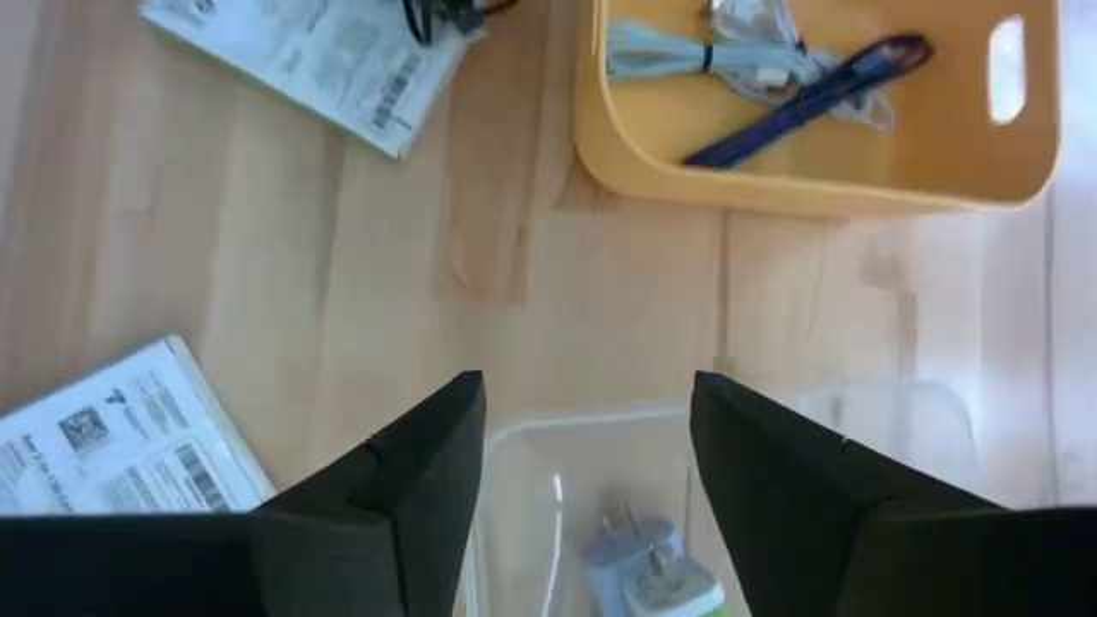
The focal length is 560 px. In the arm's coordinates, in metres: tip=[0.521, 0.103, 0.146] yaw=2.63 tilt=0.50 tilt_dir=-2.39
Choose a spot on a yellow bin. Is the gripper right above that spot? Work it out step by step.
Yellow bin: pixel (953, 161)
Going straight down, the gripper lands at: (516, 383)
Error right in the image ≈ 0.209 m
Error up in the image ≈ 0.107 m
Image right, in the arm's axes = (cos(yaw), sin(yaw)) = (cos(2.63), sin(2.63)) = (-0.872, 0.490)
Image up, in the arm's axes = (-sin(yaw), cos(yaw)) = (-0.490, -0.872)
Move = error right × image right + error up × image up = 0.209 × (-0.872, 0.490) + 0.107 × (-0.490, -0.872) = (-0.235, 0.009) m
Goal = tip + move = (0.521, 0.103) + (-0.235, 0.009) = (0.286, 0.112) m
Length of the move = √((-0.235)² + 0.009²) = 0.235 m
Lined up (within 0.02 m)? 0.235 ≥ 0.02, so no
